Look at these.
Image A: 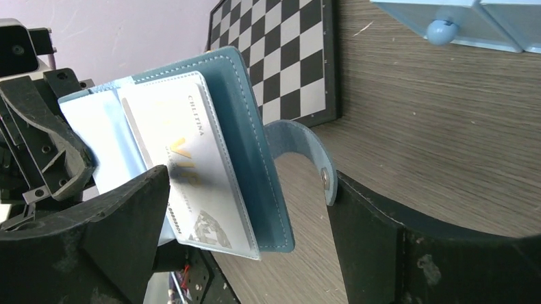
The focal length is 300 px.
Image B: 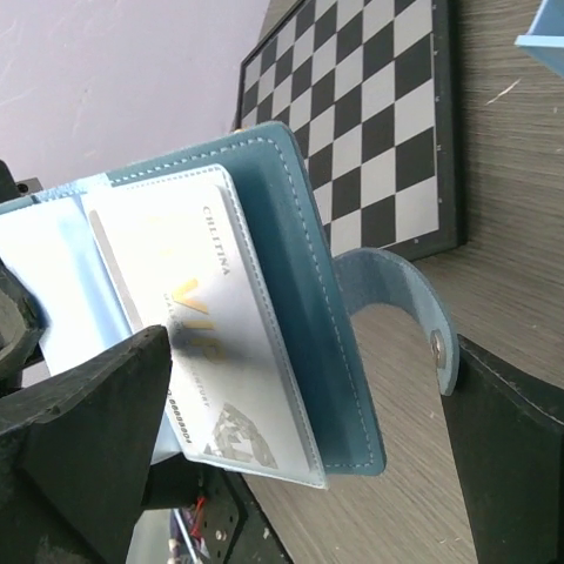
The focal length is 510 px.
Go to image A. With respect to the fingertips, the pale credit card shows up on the left side of the frame.
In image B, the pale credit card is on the left.
